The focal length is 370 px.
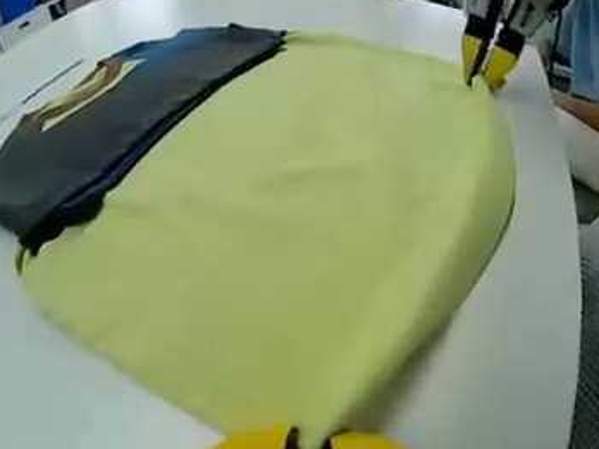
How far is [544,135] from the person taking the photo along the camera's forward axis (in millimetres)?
256

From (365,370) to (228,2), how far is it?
621 millimetres

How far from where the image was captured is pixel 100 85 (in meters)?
0.321

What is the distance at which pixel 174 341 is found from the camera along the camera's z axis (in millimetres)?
140

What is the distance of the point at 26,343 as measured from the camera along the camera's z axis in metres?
0.141

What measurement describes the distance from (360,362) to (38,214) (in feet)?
0.676

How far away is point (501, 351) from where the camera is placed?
0.136 meters

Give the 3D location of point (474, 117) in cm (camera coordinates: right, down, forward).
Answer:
(13.3, -8.7, 25.1)

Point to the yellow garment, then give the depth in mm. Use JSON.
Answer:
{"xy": [305, 214], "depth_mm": 178}

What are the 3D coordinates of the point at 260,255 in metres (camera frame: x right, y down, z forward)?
(-0.017, 0.014, 0.163)

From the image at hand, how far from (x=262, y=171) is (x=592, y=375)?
0.216 meters

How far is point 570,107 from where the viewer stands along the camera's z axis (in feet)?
2.237

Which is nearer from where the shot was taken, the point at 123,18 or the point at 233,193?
the point at 233,193

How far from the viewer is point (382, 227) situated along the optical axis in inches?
6.70

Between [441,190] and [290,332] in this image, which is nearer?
[290,332]

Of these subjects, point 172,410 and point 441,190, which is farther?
point 441,190

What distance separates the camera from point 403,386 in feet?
0.423

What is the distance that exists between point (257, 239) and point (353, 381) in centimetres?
8.0
